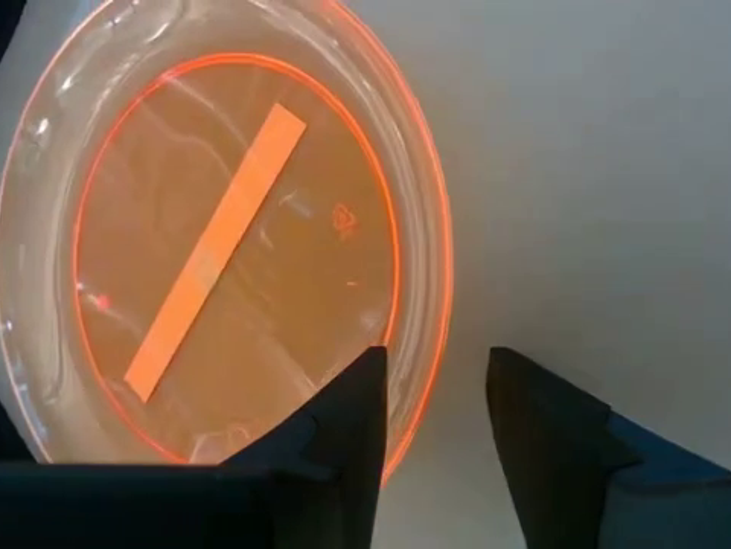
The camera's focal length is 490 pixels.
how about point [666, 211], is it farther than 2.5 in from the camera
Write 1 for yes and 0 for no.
1
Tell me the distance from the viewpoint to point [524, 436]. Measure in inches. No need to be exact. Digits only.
3
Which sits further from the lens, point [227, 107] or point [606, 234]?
point [227, 107]
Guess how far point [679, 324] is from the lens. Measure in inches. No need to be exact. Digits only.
4
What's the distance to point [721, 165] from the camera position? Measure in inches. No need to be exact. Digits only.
3
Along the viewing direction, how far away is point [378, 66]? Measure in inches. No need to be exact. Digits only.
5
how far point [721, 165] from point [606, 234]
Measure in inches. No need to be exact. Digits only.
1
